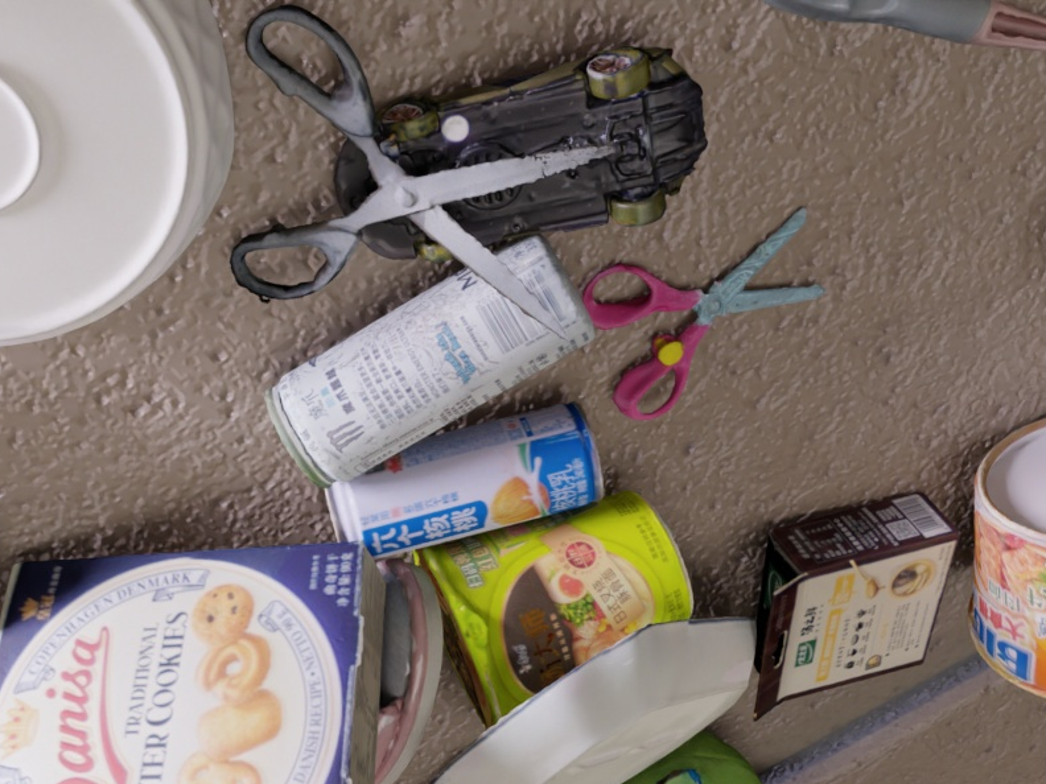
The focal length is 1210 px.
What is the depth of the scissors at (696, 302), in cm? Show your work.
Edge pixels: (582, 291), (803, 224)
Physical size across the line of sight ≈ 11.4 cm
Size in the image = sqrt((803 - 582)^2 + (291 - 224)^2) = 231 px
Depth = focal length * physical size / size in the image = 1210 * 11.4 / 231 = 59.7 cm
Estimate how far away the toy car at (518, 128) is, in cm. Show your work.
Edge pixels: (334, 187), (706, 123)
Physical size across the line of sight ≈ 15.9 cm
Size in the image = sqrt((706 - 334)^2 + (187 - 123)^2) = 377 px
Depth = focal length * physical size / size in the image = 1210 * 15.9 / 377 = 51.0 cm
